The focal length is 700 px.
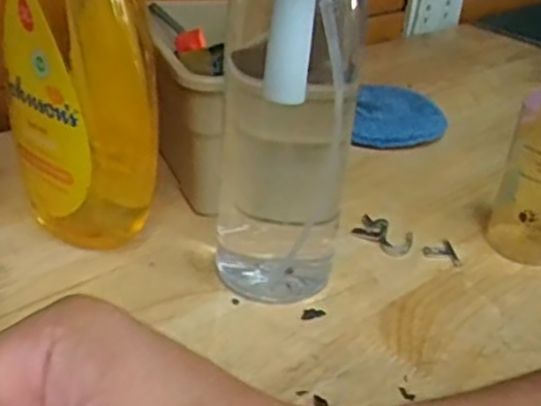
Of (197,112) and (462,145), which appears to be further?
(462,145)

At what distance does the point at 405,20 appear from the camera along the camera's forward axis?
89.2cm

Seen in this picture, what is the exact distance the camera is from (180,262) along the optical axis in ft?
1.33

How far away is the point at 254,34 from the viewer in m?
0.33

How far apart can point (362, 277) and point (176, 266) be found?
10.9 centimetres

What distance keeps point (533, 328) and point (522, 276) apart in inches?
2.04

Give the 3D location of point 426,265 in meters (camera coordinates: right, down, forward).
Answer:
(0.095, 0.038, 0.420)

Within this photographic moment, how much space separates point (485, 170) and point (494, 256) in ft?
0.37

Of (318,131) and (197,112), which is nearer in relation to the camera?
(318,131)

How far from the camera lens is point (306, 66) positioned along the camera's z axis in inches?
13.37

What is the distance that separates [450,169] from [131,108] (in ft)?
0.87

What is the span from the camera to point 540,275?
42.1cm

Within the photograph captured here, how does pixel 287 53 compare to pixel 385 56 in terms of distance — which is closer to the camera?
pixel 287 53

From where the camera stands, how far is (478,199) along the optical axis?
49.1 cm

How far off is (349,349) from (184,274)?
0.11 m

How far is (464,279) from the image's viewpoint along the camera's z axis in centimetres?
41.1

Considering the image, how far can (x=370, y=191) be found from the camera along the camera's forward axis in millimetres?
492

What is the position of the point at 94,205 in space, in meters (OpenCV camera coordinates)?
(-0.102, 0.001, 0.409)

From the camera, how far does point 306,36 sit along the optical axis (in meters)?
0.33

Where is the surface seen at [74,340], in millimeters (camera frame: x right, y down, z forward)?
(-51, 36, 185)

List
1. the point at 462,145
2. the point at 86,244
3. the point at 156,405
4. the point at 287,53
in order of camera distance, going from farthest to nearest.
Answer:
the point at 462,145, the point at 86,244, the point at 287,53, the point at 156,405

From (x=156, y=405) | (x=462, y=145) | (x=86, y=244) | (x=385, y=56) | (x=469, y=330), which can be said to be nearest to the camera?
(x=156, y=405)

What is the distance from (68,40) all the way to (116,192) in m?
0.09
